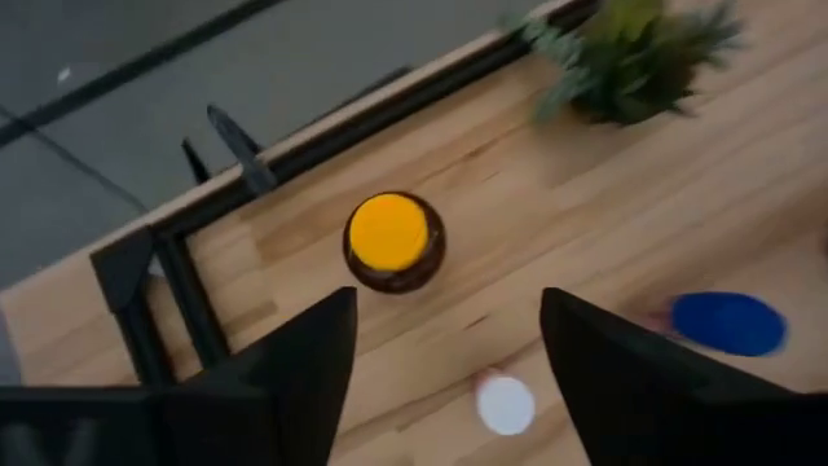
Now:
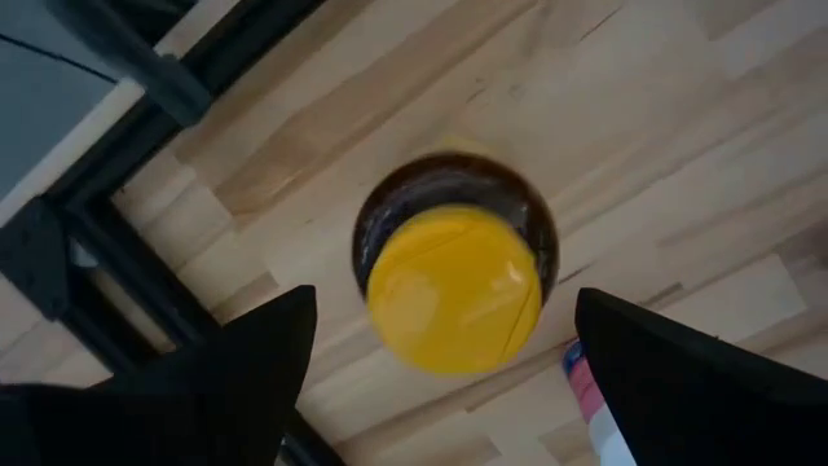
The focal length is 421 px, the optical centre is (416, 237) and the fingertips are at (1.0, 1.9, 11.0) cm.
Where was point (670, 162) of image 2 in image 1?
[532, 254]
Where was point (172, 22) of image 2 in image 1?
[267, 147]
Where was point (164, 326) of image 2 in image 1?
[190, 326]
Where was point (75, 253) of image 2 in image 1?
[153, 264]
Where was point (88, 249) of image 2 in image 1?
[163, 263]
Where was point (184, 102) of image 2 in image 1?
[262, 184]
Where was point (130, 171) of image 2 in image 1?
[207, 222]
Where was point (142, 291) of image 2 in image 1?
[187, 300]
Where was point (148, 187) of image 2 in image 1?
[213, 234]
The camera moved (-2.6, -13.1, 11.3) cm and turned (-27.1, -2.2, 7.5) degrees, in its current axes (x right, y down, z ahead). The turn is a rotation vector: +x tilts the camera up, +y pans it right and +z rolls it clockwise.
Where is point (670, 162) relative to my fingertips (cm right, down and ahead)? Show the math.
In image 1: (532, 254)
Lens distortion: small
With the camera's turn undone = (532, 254) rotated by (27.1, 2.2, -7.5) degrees = (551, 23)
Disparity in y = 23 - 162 = -139 px
Pixels from centre = 23 - 237 = -214 px
Depth = (focal length × move down - pixels from centre × move ahead) / disparity = (421 × (-13.1) - (-214) × 11.3) / (-139) = (-5515.1 - (-2418.2)) / (-139) = -3096.9 / (-139) = 22.3 cm
Right of the camera = (x - centre x) × depth / focal length = (670 - 416) × 22.3 / 421 = 13.5 cm
Down from the camera = (y - centre y) × depth / focal length = (162 - 237) × 22.3 / 421 = -4.0 cm
Offset = (right, down, depth) - fingertips = (13.5, -4.0, 22.3) - (1.0, 1.9, 11.0) = (12.5, -5.9, 11.3) cm
Between the fingers? no
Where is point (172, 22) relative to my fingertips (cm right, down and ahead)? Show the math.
In image 1: (267, 147)
Lens distortion: small
With the camera's turn undone = (267, 147) rotated by (27.1, 2.2, -7.5) degrees = (224, -74)
Disparity in y = -74 - 22 = -96 px
Pixels from centre = -74 - 237 = -311 px
Depth = (focal length × move down - pixels from centre × move ahead) / disparity = (421 × (-13.1) - (-311) × 11.3) / (-96) = (-5515.1 - (-3514.3)) / (-96) = -2000.8 / (-96) = 20.8 cm
Right of the camera ≈ -12.2 cm
Down from the camera ≈ -10.7 cm
Offset = (right, down, depth) - fingertips = (-12.2, -10.7, 20.8) - (1.0, 1.9, 11.0) = (-13.2, -12.6, 9.8) cm
Between the fingers? no
